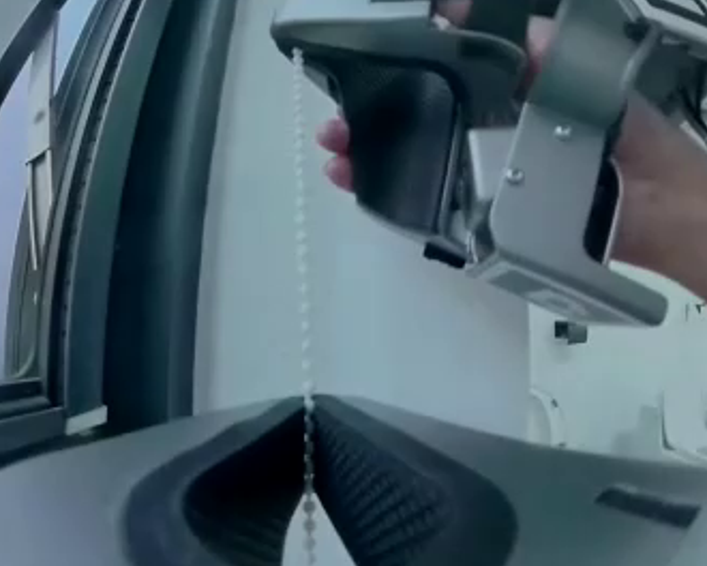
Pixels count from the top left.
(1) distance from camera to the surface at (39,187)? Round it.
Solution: approximately 16 cm
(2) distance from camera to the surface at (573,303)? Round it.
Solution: approximately 9 cm
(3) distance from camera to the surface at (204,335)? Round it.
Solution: approximately 21 cm
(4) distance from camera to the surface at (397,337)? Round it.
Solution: approximately 21 cm
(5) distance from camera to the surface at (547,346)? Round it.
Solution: approximately 174 cm
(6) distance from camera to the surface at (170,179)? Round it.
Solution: approximately 19 cm
